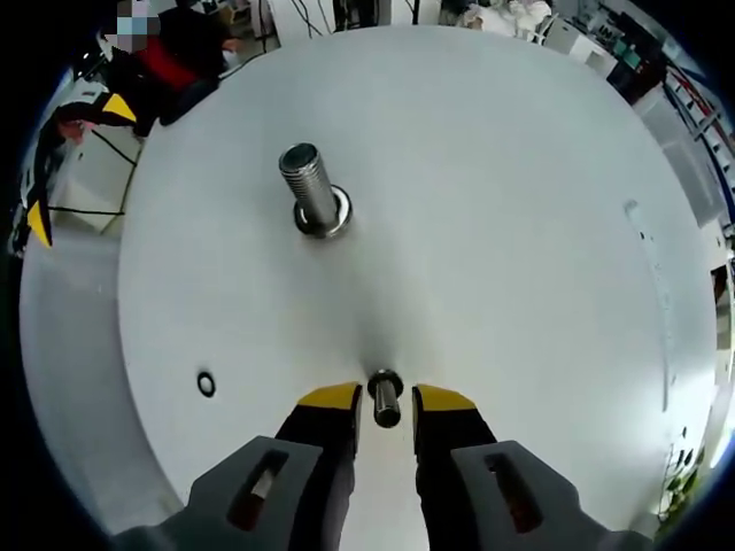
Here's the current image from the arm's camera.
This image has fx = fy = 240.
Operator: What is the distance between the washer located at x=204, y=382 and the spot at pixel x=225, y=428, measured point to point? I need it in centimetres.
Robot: 3.6 cm.
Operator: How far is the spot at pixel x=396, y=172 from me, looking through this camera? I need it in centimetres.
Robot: 16.4 cm.
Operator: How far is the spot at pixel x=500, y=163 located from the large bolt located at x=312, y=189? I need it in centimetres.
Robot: 15.7 cm.
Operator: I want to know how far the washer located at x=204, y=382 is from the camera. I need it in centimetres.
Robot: 13.2 cm.
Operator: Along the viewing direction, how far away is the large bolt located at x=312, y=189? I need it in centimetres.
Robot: 10.4 cm.
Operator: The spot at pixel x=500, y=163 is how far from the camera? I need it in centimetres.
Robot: 16.7 cm.
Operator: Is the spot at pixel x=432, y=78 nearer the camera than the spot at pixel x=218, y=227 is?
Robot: No.
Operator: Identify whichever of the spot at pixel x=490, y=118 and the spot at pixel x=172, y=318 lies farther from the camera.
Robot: The spot at pixel x=490, y=118.
